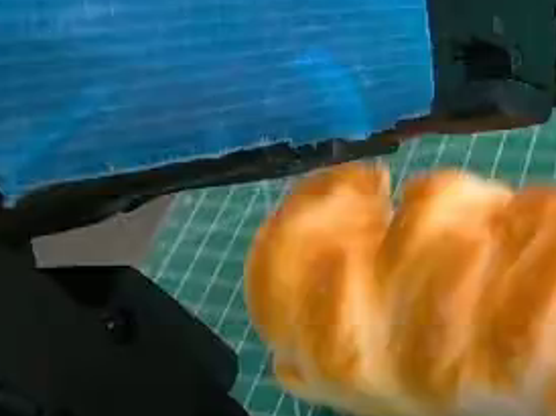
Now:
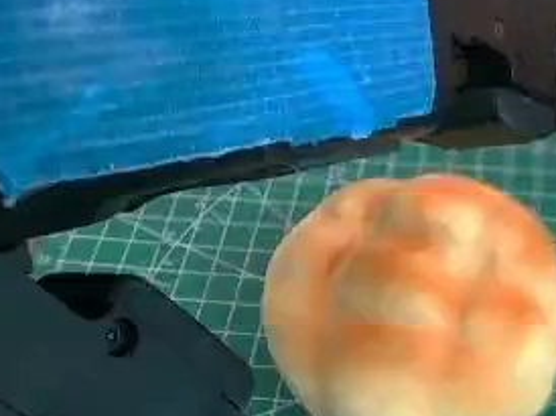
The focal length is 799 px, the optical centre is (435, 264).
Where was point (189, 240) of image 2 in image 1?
out of view
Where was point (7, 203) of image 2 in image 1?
on the gripper
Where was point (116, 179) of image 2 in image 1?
on the gripper
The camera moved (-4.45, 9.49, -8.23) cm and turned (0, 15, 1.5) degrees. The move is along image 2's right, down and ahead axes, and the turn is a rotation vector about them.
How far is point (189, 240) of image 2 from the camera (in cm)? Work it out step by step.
Match in image 1: out of view, so can't triangulate
Estimated depth ≈ 24.7 cm
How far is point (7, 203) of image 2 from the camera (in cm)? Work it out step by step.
Match in image 1: it moves with the camera, so can't triangulate
Estimated depth ≈ 5.7 cm
